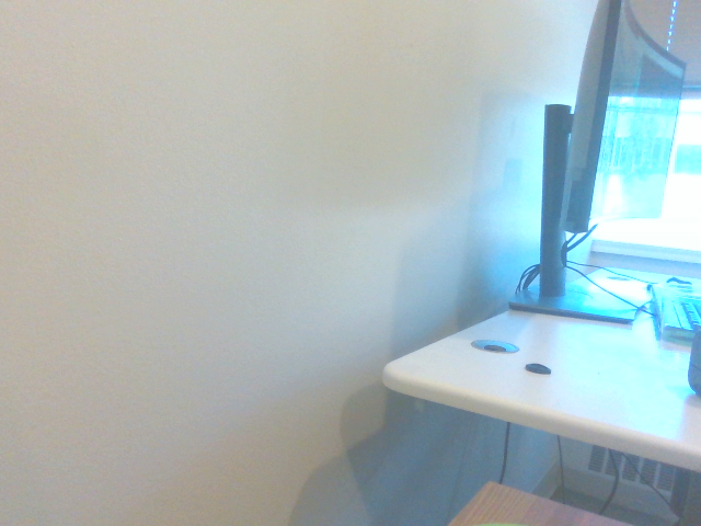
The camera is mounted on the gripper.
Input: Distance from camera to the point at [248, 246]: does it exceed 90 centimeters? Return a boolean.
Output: false
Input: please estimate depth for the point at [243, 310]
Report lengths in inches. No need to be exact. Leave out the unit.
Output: 25
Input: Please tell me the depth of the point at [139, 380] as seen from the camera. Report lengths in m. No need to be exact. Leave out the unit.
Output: 0.54
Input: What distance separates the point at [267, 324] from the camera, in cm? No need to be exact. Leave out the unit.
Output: 67
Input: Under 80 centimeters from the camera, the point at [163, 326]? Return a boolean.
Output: true
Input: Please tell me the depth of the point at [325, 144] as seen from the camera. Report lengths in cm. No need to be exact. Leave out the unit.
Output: 71
